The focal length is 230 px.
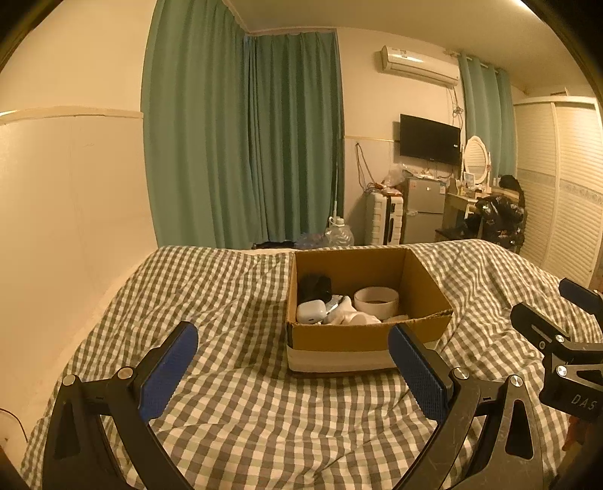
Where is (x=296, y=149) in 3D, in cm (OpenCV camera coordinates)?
(3.6, -108.9, 213.9)

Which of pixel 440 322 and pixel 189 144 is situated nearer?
pixel 440 322

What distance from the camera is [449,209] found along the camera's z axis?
193.0 cm

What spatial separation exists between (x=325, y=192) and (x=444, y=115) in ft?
5.342

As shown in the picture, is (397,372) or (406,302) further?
(406,302)

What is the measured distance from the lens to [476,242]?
0.458m

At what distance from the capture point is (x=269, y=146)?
214.6 centimetres

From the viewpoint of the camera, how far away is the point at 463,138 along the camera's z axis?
1.751 meters

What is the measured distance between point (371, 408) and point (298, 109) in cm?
242.6

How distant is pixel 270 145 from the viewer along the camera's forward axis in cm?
214.6

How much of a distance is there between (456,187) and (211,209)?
7.330 ft

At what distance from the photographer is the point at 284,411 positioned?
0.758ft

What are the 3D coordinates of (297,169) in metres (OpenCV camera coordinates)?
(0.047, -0.897, 2.228)

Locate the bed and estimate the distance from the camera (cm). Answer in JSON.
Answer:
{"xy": [234, 407], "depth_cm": 20.4}

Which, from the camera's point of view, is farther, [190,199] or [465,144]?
[465,144]

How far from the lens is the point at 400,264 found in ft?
1.336

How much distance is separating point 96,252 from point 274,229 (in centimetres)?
205.5

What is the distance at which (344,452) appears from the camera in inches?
6.96
